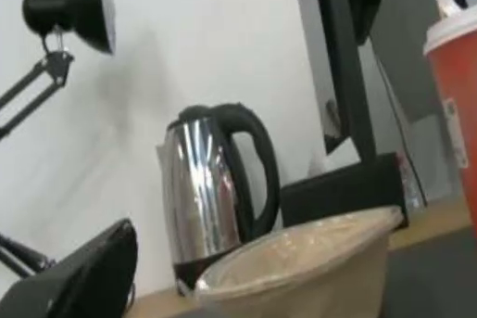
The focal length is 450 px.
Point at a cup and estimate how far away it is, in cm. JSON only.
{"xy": [464, 49], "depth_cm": 46.2}
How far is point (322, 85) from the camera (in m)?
2.900
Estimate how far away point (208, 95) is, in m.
0.893
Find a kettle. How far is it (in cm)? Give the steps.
Pixel: (207, 202)
Endpoints: (164, 202), (279, 191)
Apparent span = sqrt((279 - 164)^2 + (202 - 191)^2) = 116 px
Real span ≈ 19.7 cm
Distance from the camera = focal length * real span / apparent span = 450 * 19.7 / 116 = 76.4 cm
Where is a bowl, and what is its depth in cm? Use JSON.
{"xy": [297, 293], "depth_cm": 27.2}
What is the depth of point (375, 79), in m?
2.882
